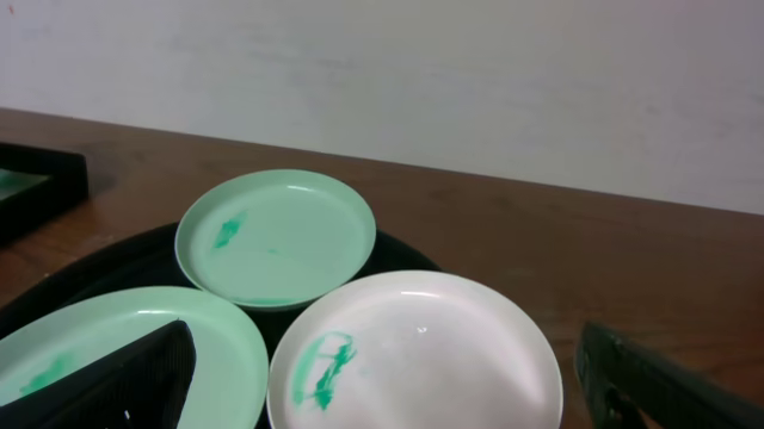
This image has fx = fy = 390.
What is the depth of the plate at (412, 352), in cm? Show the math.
True span ≈ 19.0 cm
Edge pixels: (276, 350), (552, 350)
Span in pixels = 552 - 276 = 276 px
Depth = focal length * true span / span in pixels = 390 * 19.0 / 276 = 26.8 cm
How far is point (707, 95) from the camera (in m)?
0.496
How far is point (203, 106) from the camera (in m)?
0.619
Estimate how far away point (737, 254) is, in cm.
45.9
